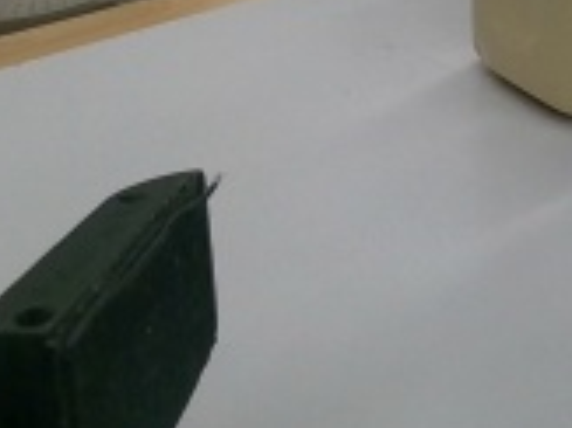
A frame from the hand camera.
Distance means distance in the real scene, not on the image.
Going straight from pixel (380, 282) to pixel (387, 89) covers 11.9 cm.
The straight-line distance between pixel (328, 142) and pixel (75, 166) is 9.8 cm.
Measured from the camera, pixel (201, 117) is 33.0 cm away.
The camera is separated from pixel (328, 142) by 30.0 cm.
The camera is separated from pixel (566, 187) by 25.5 cm.
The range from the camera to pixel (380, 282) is 23.4 cm.
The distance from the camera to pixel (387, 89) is 32.6 cm.
